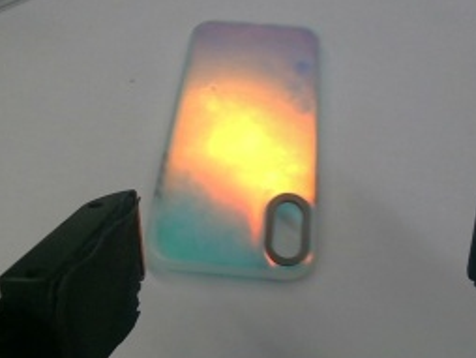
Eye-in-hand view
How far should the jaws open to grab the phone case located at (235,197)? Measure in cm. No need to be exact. Somewhere near 7 cm.
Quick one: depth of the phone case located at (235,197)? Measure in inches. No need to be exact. Approximately 8 in.
